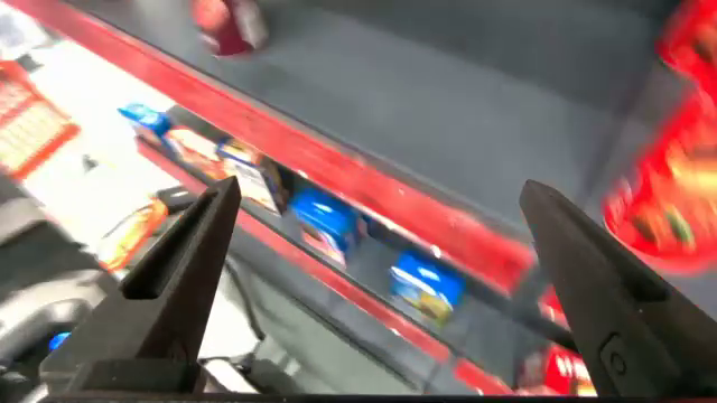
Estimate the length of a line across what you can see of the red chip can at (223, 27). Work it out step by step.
Actual size ~ 6.1 cm
Endpoints: (199, 27), (264, 27)
Size in the image = 264 - 199 = 65 px
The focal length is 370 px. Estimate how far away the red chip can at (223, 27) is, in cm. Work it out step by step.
Distance from the camera = focal length * actual size / size in the image = 370 * 6.1 / 65 = 34.7 cm
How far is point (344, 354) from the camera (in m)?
1.10
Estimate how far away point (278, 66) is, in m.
0.35
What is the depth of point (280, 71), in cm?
34.7
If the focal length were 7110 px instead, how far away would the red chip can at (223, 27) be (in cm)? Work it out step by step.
Distance from the camera = focal length * actual size / size in the image = 7110 * 6.1 / 65 = 667.2 cm
